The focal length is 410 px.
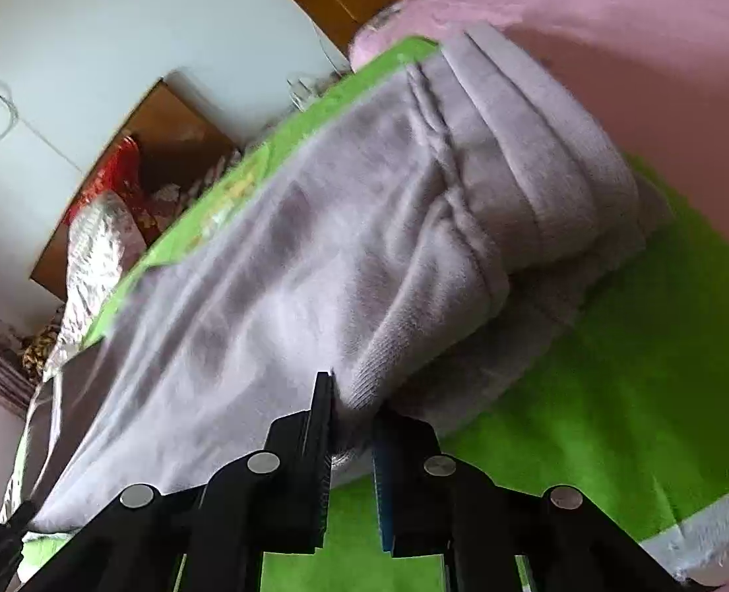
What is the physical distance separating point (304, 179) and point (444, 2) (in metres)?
0.914

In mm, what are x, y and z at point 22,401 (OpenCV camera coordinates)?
(-1985, 632, 1699)

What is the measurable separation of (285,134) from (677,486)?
54.1cm

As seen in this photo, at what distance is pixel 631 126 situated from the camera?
0.255 metres

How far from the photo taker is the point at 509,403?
13.0 centimetres

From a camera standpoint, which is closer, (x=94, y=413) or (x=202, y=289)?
(x=202, y=289)

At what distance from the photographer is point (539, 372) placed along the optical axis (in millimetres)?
130

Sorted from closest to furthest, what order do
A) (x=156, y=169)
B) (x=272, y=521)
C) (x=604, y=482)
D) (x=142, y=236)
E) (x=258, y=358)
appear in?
1. (x=272, y=521)
2. (x=604, y=482)
3. (x=258, y=358)
4. (x=142, y=236)
5. (x=156, y=169)

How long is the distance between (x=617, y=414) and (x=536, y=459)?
0.097ft

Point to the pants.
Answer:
(350, 258)

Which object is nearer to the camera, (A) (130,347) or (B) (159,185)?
(A) (130,347)

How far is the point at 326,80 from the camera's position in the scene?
137.3 centimetres

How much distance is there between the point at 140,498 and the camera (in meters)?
0.063

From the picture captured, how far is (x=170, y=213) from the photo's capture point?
5.061ft

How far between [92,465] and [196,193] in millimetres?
1470

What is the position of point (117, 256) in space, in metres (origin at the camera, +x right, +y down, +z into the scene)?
(-0.864, -0.136, 1.243)

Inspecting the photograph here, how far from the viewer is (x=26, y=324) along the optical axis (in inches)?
79.74

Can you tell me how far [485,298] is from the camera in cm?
11.1
